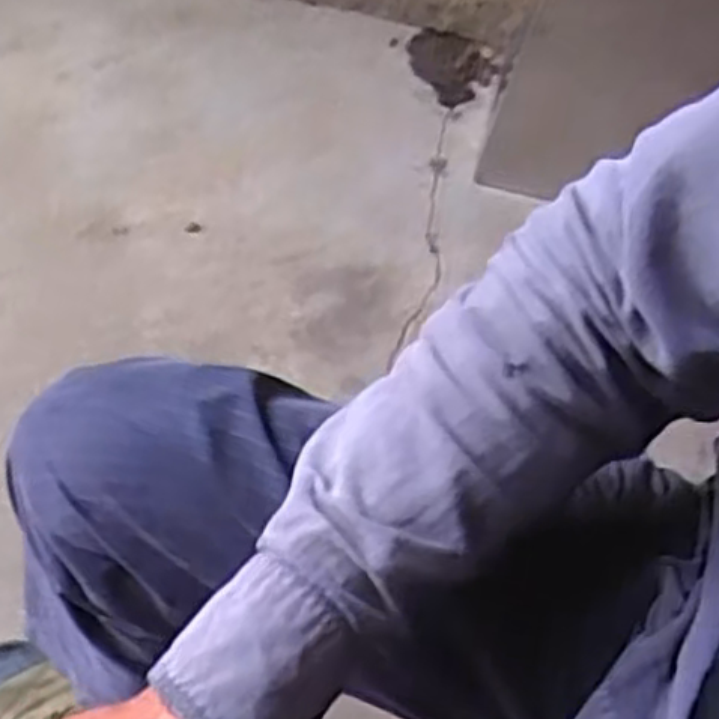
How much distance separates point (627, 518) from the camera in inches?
19.94

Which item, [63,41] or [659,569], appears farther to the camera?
[63,41]

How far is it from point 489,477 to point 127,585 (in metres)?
0.195

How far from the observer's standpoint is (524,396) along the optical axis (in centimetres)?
37.6

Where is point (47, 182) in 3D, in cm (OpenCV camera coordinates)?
(-36.3, -20.5, 115.3)

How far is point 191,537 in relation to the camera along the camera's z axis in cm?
45.5

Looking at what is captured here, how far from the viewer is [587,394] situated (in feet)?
1.269

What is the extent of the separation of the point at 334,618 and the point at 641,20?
0.904 meters

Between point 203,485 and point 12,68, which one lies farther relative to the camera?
point 12,68

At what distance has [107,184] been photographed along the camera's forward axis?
1.154 meters

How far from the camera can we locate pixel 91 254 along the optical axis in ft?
3.635

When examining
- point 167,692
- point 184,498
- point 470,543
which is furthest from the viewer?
point 184,498

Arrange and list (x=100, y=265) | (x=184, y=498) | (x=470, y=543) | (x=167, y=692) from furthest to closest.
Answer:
(x=100, y=265) → (x=184, y=498) → (x=470, y=543) → (x=167, y=692)

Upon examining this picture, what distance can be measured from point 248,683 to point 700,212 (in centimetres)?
21.3

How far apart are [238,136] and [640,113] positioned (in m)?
0.449

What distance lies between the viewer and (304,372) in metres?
1.099

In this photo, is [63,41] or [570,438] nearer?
[570,438]

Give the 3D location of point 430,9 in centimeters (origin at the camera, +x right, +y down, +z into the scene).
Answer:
(8.3, -43.3, 133.6)

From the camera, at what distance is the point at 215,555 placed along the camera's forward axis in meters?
0.458

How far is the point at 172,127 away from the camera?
3.915ft

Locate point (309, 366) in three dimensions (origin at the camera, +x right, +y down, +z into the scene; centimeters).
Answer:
(-5.7, 0.9, 109.7)

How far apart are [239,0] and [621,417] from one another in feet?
3.435

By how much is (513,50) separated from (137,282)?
1.931 ft
